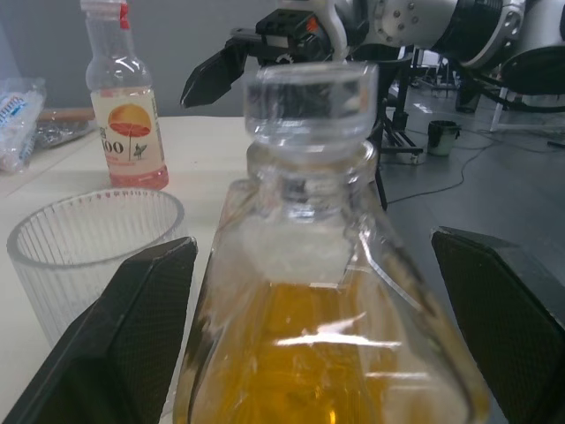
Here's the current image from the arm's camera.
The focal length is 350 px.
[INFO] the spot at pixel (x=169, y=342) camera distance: 0.074 m.
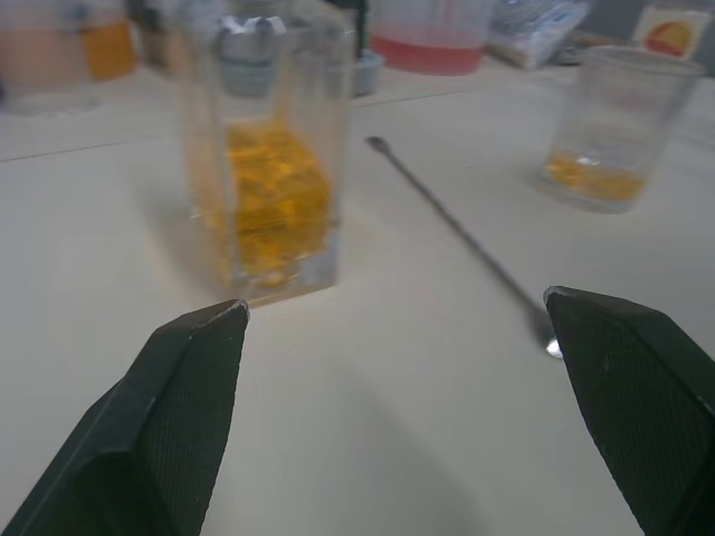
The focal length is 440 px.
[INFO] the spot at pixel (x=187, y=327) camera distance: 0.075 m.
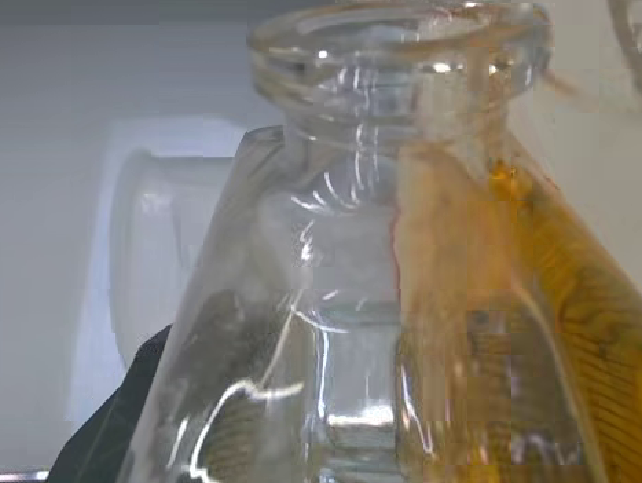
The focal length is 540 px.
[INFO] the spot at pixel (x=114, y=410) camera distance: 0.065 m.
